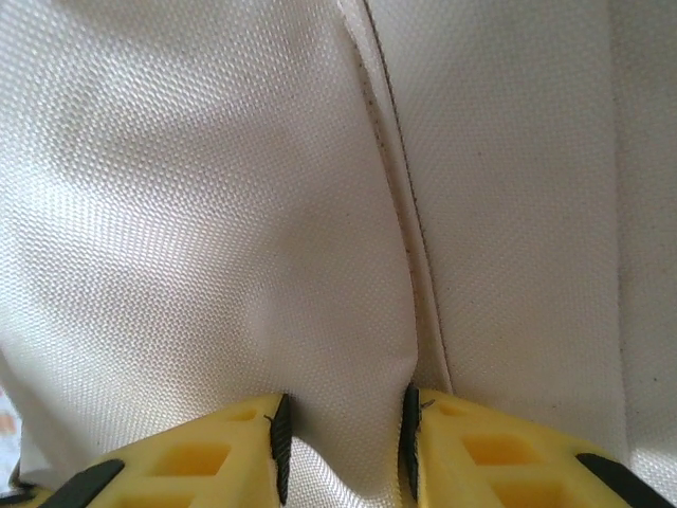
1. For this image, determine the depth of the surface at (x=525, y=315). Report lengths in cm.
Approximately 8.6 cm.
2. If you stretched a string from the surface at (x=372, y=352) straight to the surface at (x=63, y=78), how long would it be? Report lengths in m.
About 0.079 m, straight-line.
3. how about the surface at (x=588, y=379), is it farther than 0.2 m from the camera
No
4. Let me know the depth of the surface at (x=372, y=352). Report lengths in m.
The camera is 0.087 m from the surface at (x=372, y=352).
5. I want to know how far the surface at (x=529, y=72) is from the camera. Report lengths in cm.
Close to 6.9 cm.
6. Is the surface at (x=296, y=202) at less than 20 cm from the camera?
Yes
